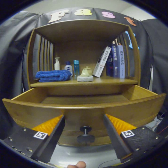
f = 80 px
far object the wooden cabinet at (x=83, y=30) vs the slim blue bottle at (x=76, y=67): The slim blue bottle
the bench at (x=110, y=81) / the wooden cabinet at (x=83, y=30) distance: 41.3 centimeters
real distance pixel (x=76, y=45) to the slim blue bottle at (x=76, y=67): 25.6 centimeters
